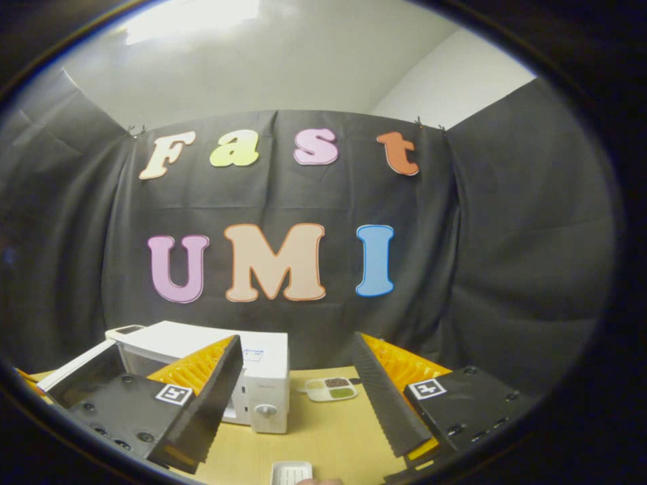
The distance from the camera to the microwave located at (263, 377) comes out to thirty centimetres.
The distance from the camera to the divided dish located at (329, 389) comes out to fifty-seven centimetres.
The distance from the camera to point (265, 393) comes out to twenty-nine centimetres.
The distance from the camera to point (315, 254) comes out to eighty centimetres.
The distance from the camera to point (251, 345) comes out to forty-seven centimetres.
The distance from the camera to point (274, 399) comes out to twenty-nine centimetres.
